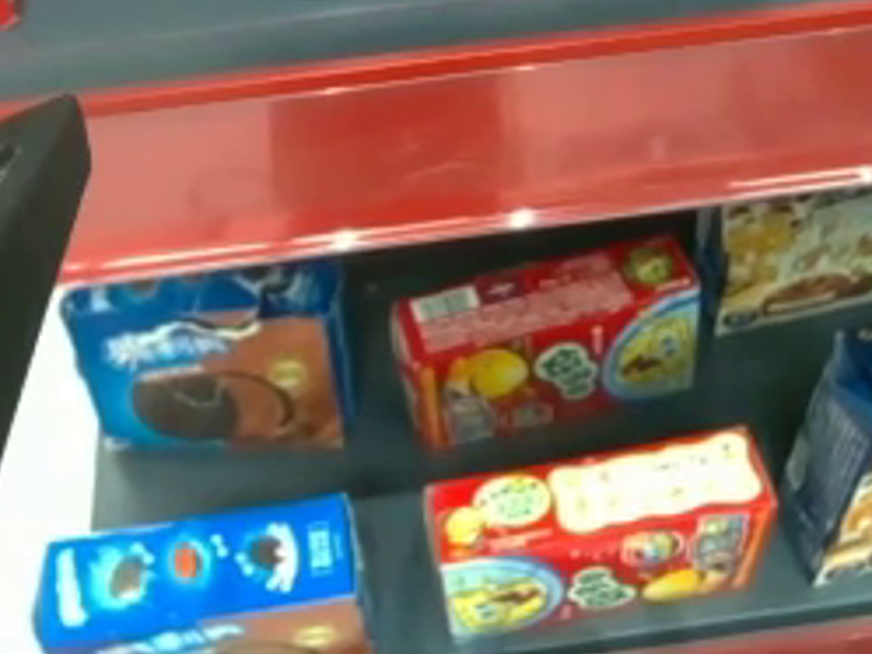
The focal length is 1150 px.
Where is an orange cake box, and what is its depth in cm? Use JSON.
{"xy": [576, 536], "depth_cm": 43.9}
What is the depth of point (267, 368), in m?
0.52
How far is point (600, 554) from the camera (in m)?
0.45
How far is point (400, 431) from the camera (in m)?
0.55
